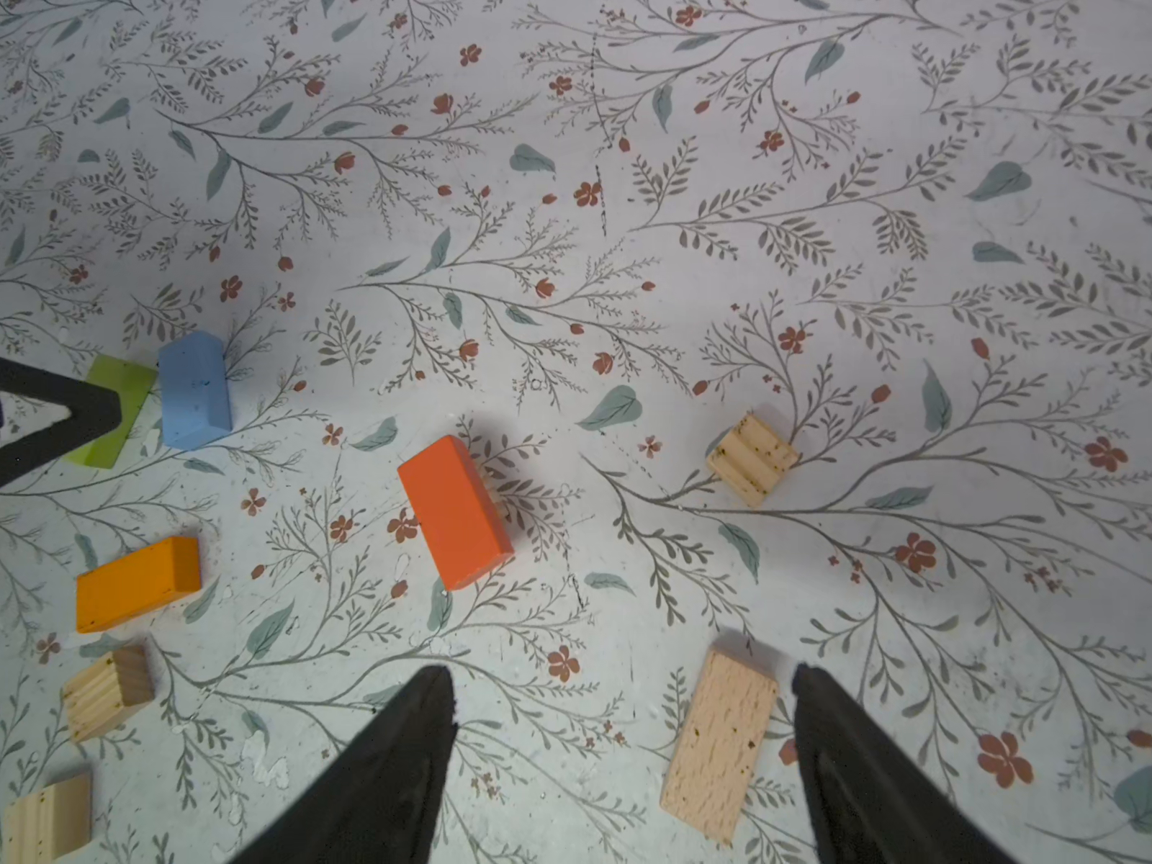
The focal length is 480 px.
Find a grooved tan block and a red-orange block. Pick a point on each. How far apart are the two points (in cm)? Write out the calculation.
Grooved tan block: at (731, 703), depth ≈ 19.5 cm
Red-orange block: at (453, 508), depth ≈ 21.7 cm
Offset across the image ≈ 13.9 cm
Depth offset = 21.7 - 19.5 = 2.2 cm
Distance = √(offset across the image² + depth offset²) = √(13.9² + 2.2²) = 14.1 cm
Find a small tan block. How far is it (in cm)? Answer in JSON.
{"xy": [60, 826], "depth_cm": 22.7}
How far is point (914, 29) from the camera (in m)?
0.28
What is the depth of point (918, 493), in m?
0.22
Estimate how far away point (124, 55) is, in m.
0.39
